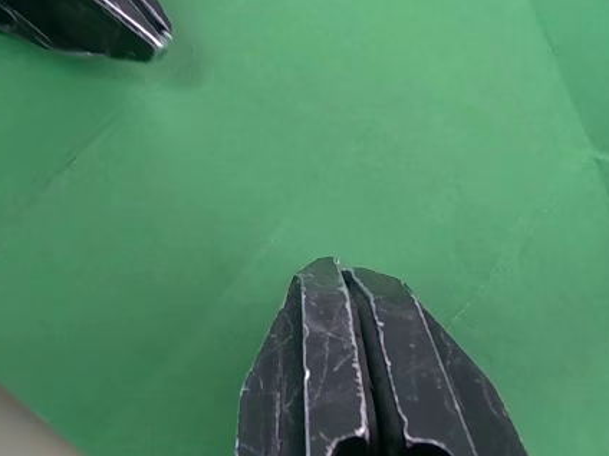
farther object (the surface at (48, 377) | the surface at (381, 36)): the surface at (381, 36)
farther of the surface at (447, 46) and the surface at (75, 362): the surface at (447, 46)
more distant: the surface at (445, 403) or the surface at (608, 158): the surface at (608, 158)
